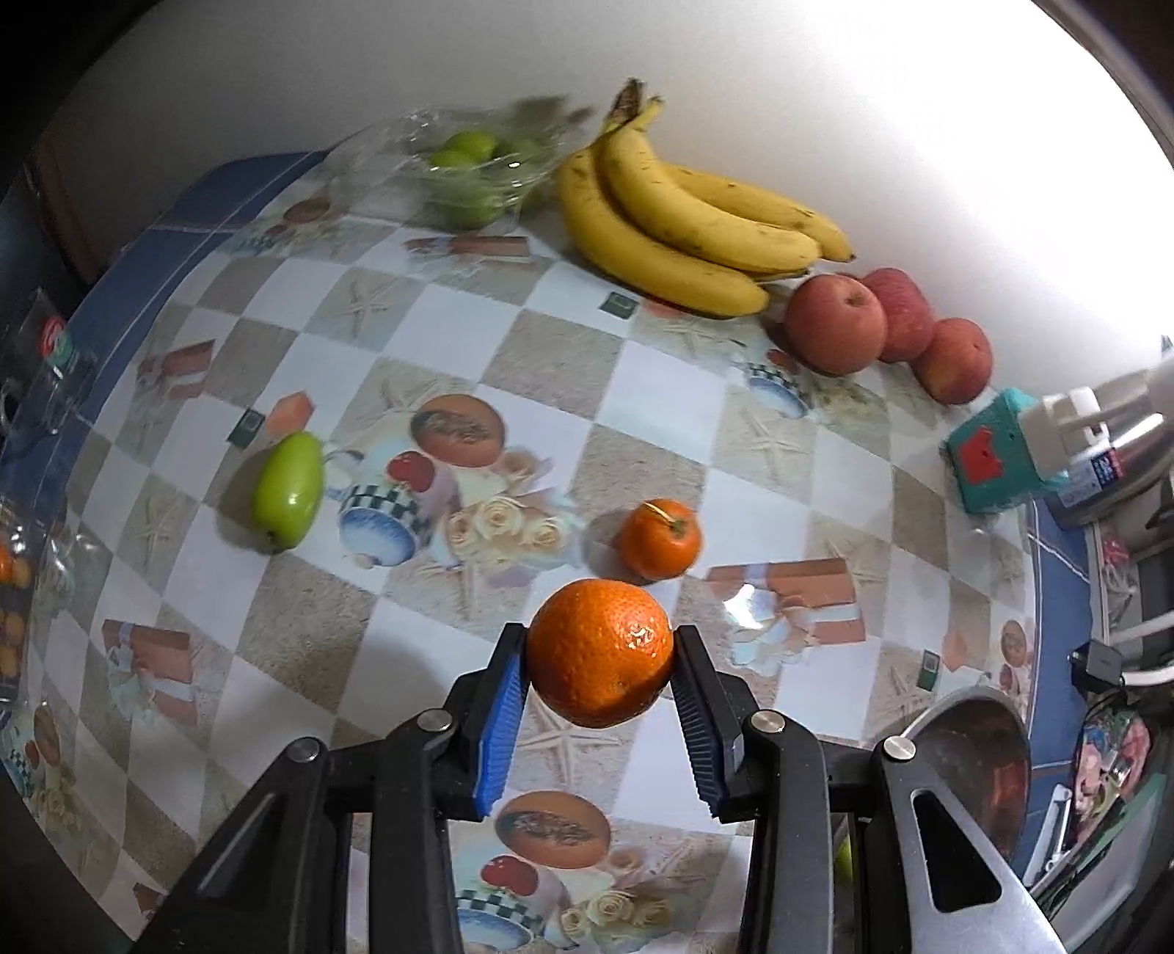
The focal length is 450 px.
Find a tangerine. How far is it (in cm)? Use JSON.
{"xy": [601, 637], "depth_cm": 10.1}
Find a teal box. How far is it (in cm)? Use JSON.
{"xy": [980, 465], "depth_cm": 25.3}
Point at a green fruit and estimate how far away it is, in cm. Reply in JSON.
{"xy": [287, 494], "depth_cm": 16.9}
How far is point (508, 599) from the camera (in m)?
0.202
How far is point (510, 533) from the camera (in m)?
0.211
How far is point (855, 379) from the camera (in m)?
0.291
